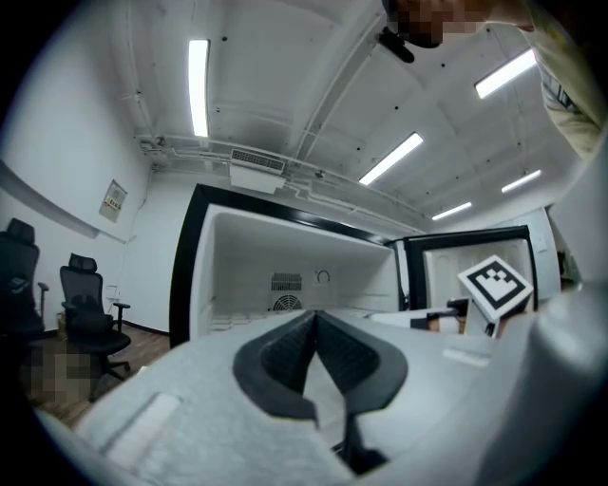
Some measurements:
How far apart are the round fan grille located at (x=284, y=305) and point (x=404, y=170) in real space, point to point? (in metres)
3.73
Along the viewing direction, how far away is the round fan grille located at (x=284, y=305)? (in metres)
0.34
Estimate the camera's range to point (x=380, y=162). (in metres)
1.85
